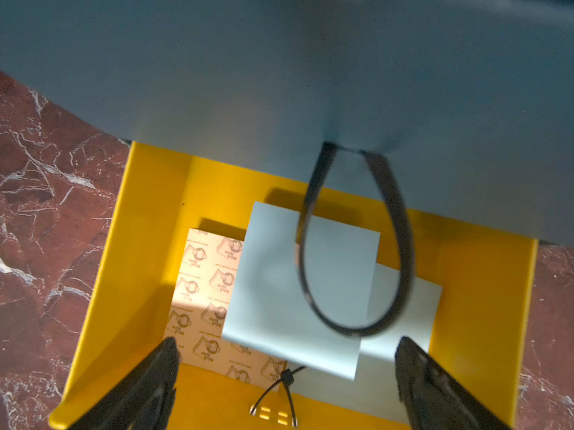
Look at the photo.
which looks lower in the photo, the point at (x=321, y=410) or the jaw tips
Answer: The point at (x=321, y=410)
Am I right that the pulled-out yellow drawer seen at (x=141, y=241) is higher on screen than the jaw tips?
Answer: Yes
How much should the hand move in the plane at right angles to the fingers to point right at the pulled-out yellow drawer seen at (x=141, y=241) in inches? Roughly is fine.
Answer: Left: 3 inches; up: 1 inch
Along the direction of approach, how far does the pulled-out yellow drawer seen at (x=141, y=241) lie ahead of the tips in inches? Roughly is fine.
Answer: 2 inches
